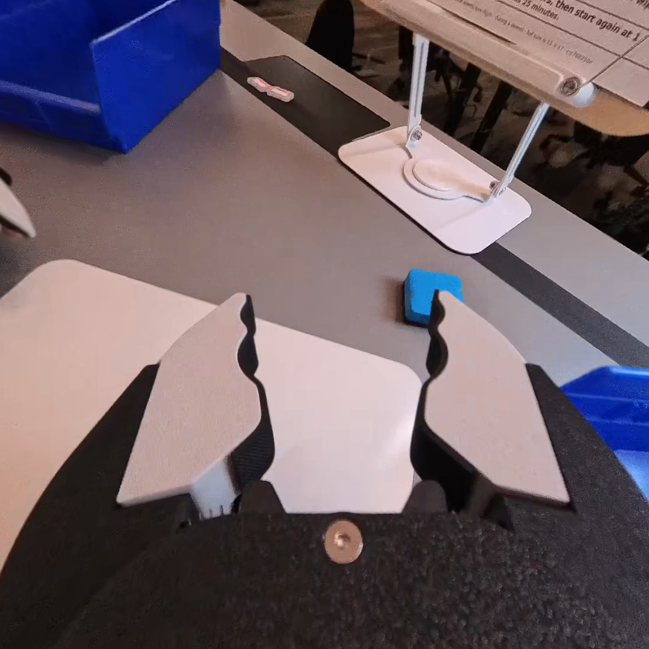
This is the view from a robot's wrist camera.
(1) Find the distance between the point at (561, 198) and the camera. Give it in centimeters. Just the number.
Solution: 165.8
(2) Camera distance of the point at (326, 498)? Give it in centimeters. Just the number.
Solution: 20.7
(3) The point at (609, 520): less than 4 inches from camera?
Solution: Yep.
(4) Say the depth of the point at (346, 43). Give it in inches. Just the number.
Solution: 83.7
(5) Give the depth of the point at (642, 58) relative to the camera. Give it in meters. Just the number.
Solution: 0.197
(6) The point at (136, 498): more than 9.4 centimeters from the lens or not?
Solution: Nope.
